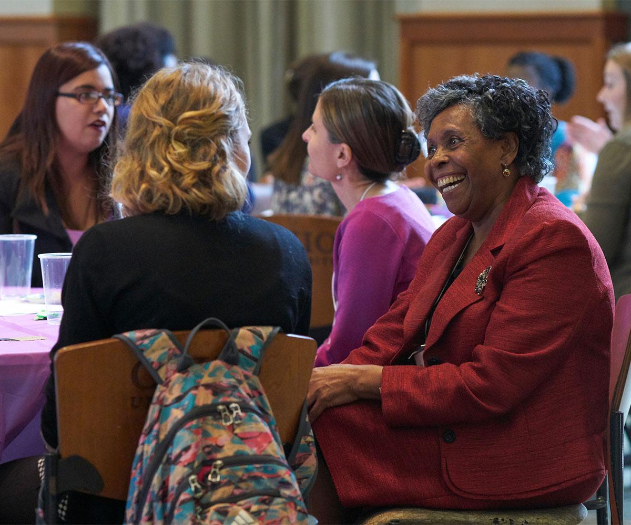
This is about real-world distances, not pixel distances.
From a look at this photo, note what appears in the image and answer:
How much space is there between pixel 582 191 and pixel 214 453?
6405 millimetres

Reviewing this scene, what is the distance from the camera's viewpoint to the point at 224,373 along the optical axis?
296cm

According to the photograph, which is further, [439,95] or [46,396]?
[439,95]

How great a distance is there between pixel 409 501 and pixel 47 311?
1.21 meters

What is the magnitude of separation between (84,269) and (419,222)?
6.32 ft

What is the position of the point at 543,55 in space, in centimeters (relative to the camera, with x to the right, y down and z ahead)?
(131, -119, 1034)

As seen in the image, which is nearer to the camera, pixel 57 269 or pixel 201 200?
pixel 201 200

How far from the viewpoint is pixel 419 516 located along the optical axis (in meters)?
3.51

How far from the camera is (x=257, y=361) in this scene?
3.06 meters

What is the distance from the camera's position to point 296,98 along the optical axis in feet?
29.6

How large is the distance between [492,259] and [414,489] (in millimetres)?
499

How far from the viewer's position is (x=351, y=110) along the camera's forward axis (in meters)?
4.92

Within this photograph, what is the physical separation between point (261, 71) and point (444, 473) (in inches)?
402

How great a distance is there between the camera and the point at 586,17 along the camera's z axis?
11273 mm

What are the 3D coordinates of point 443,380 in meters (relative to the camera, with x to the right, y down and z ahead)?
(0.25, 0.23, 3.54)

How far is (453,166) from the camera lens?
390 centimetres

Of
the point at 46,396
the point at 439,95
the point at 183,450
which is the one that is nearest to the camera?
the point at 183,450

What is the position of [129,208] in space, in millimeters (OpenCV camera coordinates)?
(-337, -98, 3268)

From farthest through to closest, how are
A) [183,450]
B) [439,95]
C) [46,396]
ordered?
[439,95], [46,396], [183,450]

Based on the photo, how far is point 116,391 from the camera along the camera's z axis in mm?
2973

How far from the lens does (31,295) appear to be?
16.7 feet

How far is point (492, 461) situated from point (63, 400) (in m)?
0.97

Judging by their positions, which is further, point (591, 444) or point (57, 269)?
point (57, 269)
